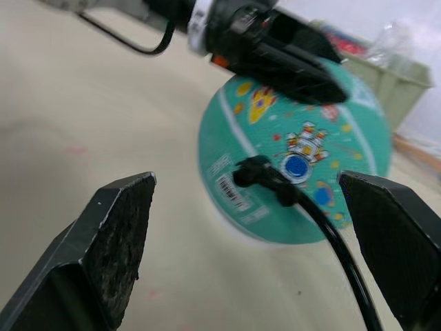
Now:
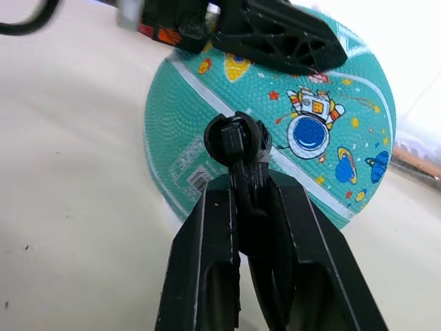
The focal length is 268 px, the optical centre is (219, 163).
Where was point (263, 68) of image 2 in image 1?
[276, 114]
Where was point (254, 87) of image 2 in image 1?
[265, 129]
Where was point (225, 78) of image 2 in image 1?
[248, 119]
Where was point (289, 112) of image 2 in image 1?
[285, 151]
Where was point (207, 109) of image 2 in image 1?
[233, 138]
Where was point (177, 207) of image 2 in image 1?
[209, 200]
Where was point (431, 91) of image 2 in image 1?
out of view
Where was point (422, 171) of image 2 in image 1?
out of view
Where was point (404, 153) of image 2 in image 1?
out of view
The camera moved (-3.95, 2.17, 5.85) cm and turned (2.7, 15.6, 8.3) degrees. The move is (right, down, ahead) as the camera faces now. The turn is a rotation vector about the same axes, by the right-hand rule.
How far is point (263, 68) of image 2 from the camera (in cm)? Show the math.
In image 1: (276, 114)
Lens distortion: small
Corrected for the turn = (276, 114) rotated by (-2.7, -15.6, -8.3) degrees = (196, 125)
Parallax in x = 196 - 263 = -67 px
Pixels from centre = 196 - 219 = -23 px
Depth = (focal length × move right - pixels from centre × move ahead) / parallax = (268 × (-3.95) - (-23) × 5.85) / (-67) = (-1058.6 - (-134.55)) / (-67) = -924.05 / (-67) = 13.8 cm
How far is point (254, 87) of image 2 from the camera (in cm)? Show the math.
In image 1: (265, 129)
Lens distortion: small
Corrected for the turn = (265, 129) rotated by (-2.7, -15.6, -8.3) degrees = (187, 141)
Parallax in x = 187 - 254 = -67 px
Pixels from centre = 187 - 219 = -32 px
Depth = (focal length × move right - pixels from centre × move ahead) / parallax = (268 × (-3.95) - (-32) × 5.85) / (-67) = (-1058.6 - (-187.2)) / (-67) = -871.4 / (-67) = 13.0 cm
